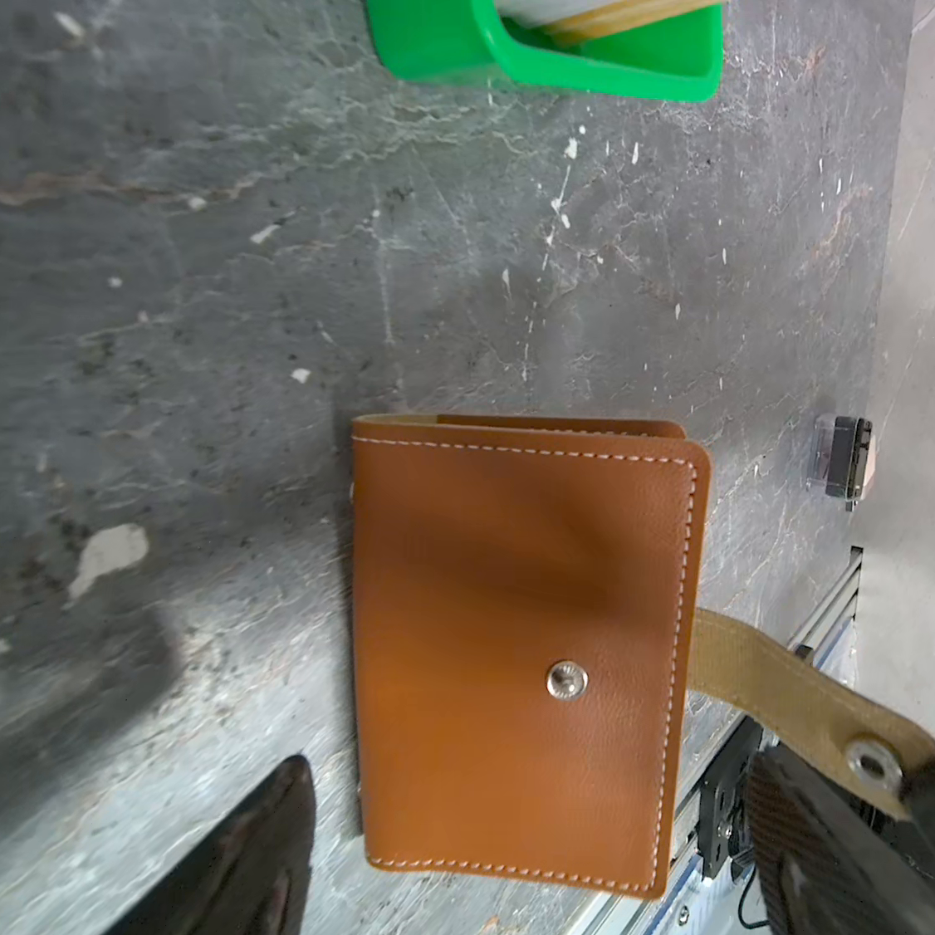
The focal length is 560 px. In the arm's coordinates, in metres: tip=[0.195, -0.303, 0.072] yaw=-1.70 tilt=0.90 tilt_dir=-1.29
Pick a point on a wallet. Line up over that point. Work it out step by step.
Wallet: at (532, 631)
Where the gripper would land: (357, 685)
Offset right in the picture ≈ 0.022 m
Offset up in the picture ≈ 0.014 m
Picture right, in the arm's axes = (cos(yaw), sin(yaw)) = (cos(-1.70), sin(-1.70)) = (-0.129, -0.992)
Picture up, in the arm's axes = (-sin(yaw), cos(yaw)) = (0.992, -0.129)
Move = offset right * picture right + offset up * picture up = 0.022 * (-0.129, -0.992) + 0.014 * (0.992, -0.129) = (0.011, -0.024) m
Target = tip + move = (0.195, -0.303) + (0.011, -0.024) = (0.206, -0.327) m
Length of the move = sqrt(0.011^2 + (-0.024)^2) = 0.026 m
Lined up to begin with (within 0.02 m)? 0.026 >= 0.02, so no
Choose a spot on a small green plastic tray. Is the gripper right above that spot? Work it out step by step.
Small green plastic tray: at (438, 39)
Where the gripper would land: (357, 685)
Offset right in the picture ≈ 0.011 m
Offset up in the picture ≈ 0.123 m
Picture right, in the arm's axes = (cos(yaw), sin(yaw)) = (cos(-1.70), sin(-1.70)) = (-0.129, -0.992)
Picture up, in the arm's axes = (-sin(yaw), cos(yaw)) = (0.992, -0.129)
Move = offset right * picture right + offset up * picture up = 0.011 * (-0.129, -0.992) + 0.123 * (0.992, -0.129) = (0.121, -0.027) m
Target = tip + move = (0.195, -0.303) + (0.121, -0.027) = (0.316, -0.330) m
Length of the move = sqrt(0.121^2 + (-0.027)^2) = 0.124 m
Lined up (within 0.02 m)? 0.124 >= 0.02, so no
